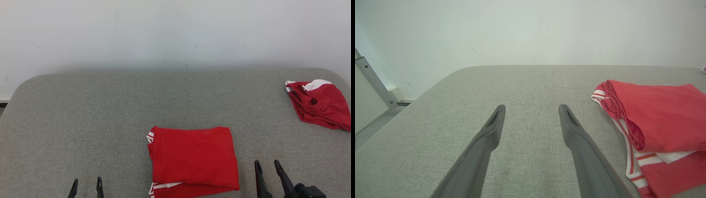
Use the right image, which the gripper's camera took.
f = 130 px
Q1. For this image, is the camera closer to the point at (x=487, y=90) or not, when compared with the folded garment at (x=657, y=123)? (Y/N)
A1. N

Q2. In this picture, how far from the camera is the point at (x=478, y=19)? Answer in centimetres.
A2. 56.4 cm

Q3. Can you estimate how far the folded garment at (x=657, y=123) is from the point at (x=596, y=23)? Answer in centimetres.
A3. 52.8 cm

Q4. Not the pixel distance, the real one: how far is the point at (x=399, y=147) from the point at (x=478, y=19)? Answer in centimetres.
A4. 56.3 cm

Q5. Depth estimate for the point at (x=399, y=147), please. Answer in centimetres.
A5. 21.3 cm

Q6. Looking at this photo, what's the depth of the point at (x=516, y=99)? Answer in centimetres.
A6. 28.8 cm

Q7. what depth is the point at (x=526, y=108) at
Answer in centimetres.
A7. 26.2 cm

